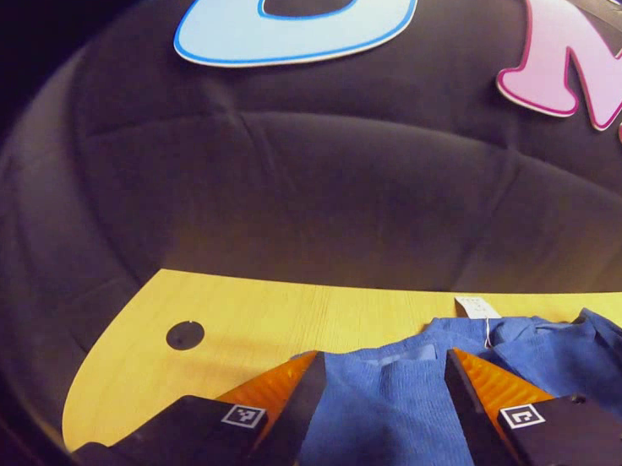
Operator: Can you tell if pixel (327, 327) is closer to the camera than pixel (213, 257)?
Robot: Yes.
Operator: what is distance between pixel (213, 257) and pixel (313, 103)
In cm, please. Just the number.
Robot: 29.6
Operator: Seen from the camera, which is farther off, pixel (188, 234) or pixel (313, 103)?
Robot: pixel (188, 234)
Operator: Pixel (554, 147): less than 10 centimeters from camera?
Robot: No.
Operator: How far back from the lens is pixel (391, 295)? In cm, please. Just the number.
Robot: 36.5
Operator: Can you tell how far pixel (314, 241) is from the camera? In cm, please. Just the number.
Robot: 37.4
